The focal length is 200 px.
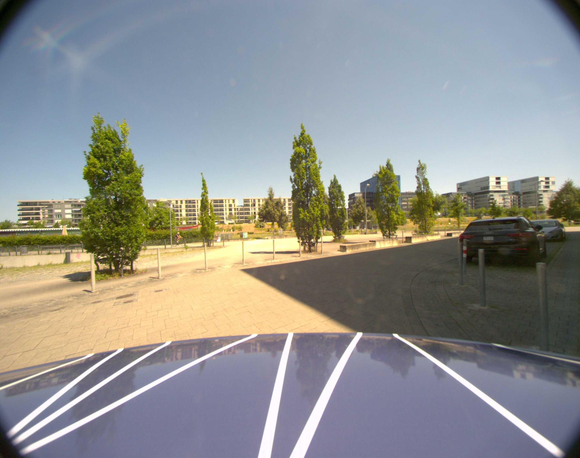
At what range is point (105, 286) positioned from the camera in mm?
6219

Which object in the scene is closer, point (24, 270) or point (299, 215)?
point (299, 215)

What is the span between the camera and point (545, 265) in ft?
23.0

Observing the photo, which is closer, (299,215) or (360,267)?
(360,267)

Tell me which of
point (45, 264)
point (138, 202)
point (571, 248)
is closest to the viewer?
point (138, 202)

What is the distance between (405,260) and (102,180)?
11.7m

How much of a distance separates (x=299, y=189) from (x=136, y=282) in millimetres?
8420

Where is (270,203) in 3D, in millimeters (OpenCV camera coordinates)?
(-3210, -4311, 31742)

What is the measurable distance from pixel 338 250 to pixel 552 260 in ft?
29.8

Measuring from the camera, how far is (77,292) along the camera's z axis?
18.8 feet

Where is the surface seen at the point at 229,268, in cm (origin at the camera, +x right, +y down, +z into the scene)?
(-256, 155, 848)

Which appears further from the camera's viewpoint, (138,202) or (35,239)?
(35,239)

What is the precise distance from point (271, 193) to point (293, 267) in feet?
84.1

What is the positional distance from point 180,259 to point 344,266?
999cm

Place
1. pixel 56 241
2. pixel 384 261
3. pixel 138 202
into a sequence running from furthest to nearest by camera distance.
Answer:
pixel 56 241 > pixel 384 261 > pixel 138 202

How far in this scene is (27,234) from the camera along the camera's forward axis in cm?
3558

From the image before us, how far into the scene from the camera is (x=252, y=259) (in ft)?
36.9

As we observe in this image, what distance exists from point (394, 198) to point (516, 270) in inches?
466

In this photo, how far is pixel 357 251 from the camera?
12.4 m

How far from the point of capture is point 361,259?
9744mm

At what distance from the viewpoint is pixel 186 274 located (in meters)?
7.56

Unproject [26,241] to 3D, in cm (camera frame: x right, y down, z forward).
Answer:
(-3800, 148, 2919)

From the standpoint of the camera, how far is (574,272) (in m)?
5.66
